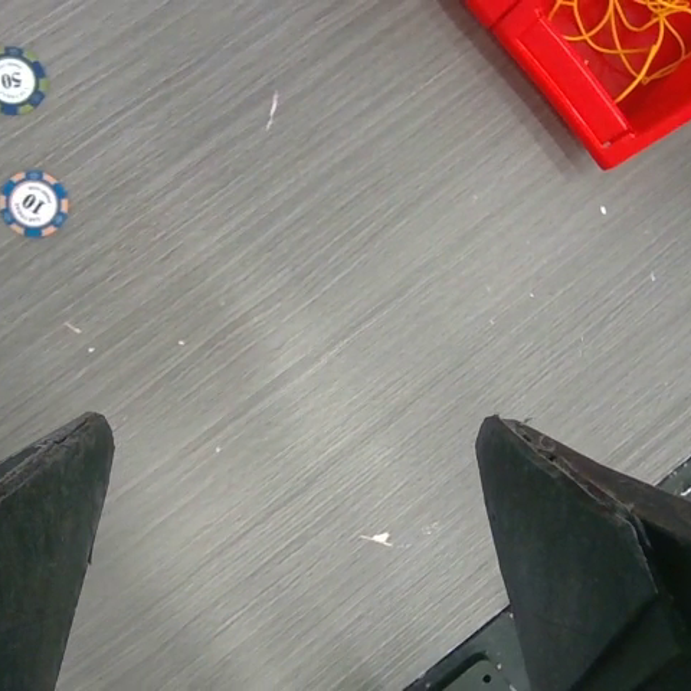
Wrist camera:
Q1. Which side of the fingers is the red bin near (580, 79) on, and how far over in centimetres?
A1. Close to 16.9 cm to the right.

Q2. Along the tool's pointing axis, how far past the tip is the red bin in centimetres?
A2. Looks like 29.2 cm.

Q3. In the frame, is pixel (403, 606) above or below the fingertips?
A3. Pixel (403, 606) appears below the fingertips in the frame.

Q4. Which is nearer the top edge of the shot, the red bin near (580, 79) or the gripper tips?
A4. The red bin near (580, 79) is closer to the top edge than the gripper tips.

